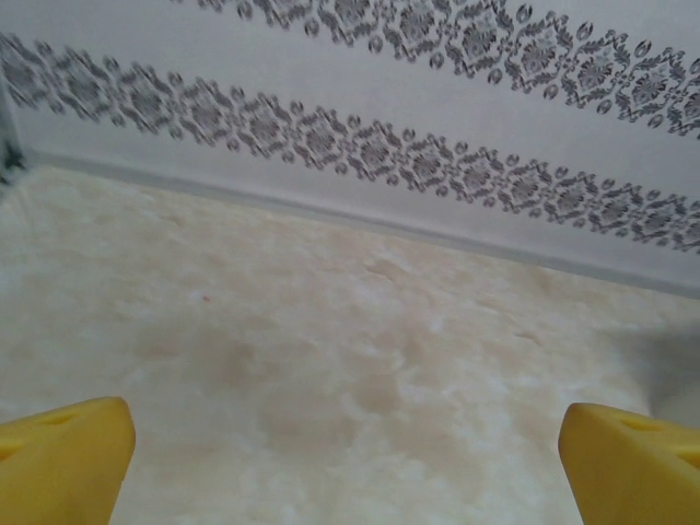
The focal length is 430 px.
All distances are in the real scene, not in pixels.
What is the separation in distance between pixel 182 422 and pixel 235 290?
125 millimetres

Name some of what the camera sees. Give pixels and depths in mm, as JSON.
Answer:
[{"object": "table", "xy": [328, 361], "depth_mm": 348}]

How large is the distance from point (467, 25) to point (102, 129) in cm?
38.1

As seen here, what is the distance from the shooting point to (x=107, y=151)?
469 mm

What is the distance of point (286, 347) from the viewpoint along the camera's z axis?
34.8 cm

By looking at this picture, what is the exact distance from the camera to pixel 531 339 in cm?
41.9

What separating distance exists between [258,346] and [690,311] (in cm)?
52.1

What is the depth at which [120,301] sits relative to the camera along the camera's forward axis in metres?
0.34

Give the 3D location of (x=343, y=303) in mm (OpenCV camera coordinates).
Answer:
(1, 34, 397)

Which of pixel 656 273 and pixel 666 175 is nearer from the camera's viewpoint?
pixel 666 175

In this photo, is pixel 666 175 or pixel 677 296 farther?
pixel 677 296

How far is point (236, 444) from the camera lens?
0.28 metres

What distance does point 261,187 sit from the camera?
1.632 ft

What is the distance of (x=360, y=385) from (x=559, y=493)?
0.539 ft

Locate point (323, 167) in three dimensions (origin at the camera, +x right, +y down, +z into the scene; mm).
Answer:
(-22, -109, 479)

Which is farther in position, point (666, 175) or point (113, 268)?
point (666, 175)

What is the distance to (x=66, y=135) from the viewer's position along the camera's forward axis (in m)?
0.46

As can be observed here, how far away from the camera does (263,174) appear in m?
0.49
